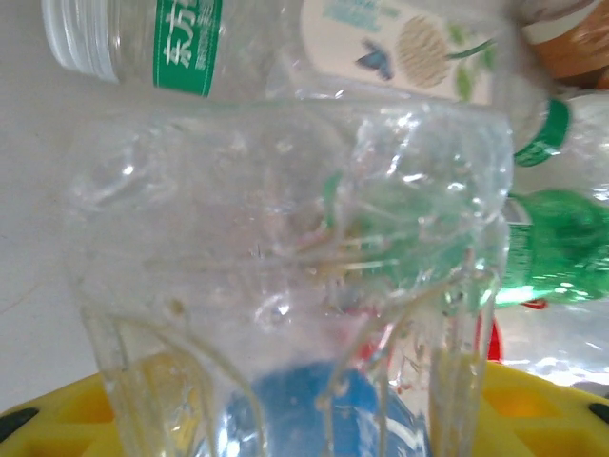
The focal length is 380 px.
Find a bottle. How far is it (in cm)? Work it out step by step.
Position in the image: (206, 48)
Edge pixels: (51, 50), (271, 50)
Apparent size = 271 − 51 = 220 px
True size ≈ 6.7 cm
Distance from the camera = focal length × true size ÷ apparent size = 380 × 6.7 ÷ 220 = 11.6 cm
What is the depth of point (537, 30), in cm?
20.7
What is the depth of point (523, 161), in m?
0.207
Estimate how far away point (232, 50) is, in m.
0.118
